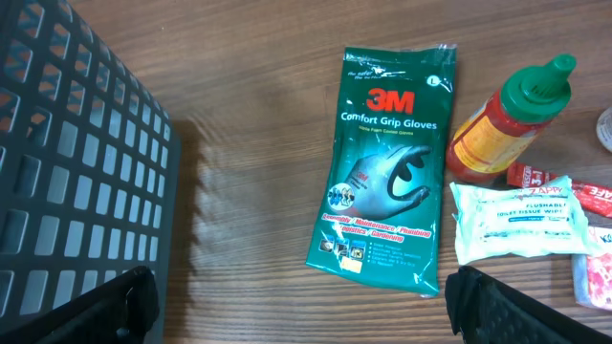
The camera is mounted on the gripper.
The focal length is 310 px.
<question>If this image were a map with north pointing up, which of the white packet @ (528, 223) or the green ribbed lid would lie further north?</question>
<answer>The green ribbed lid.</answer>
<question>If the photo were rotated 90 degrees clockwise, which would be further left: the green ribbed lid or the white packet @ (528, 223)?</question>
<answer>The white packet.</answer>
